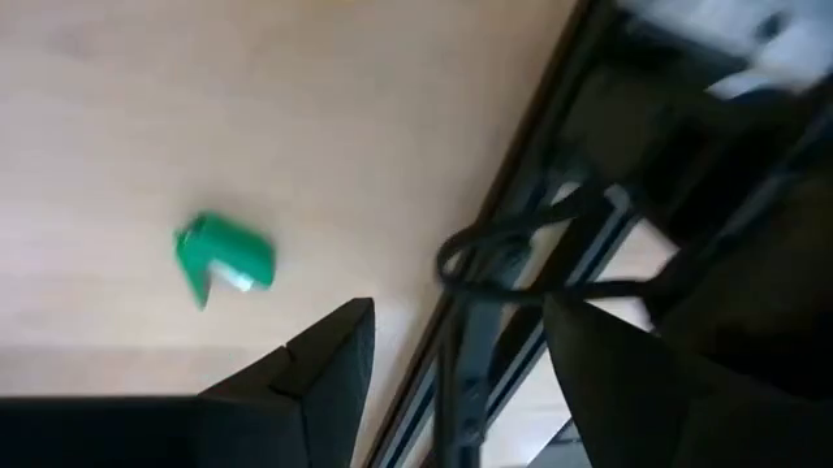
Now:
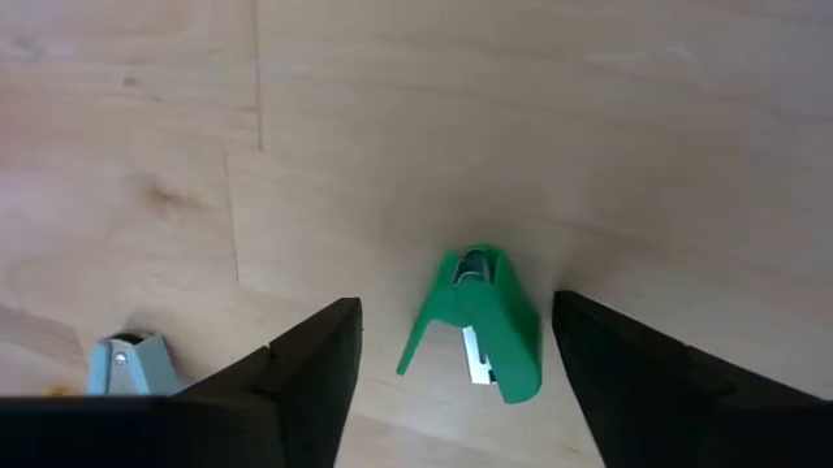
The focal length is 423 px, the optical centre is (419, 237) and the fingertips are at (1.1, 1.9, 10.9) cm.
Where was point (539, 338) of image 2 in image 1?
[260, 241]
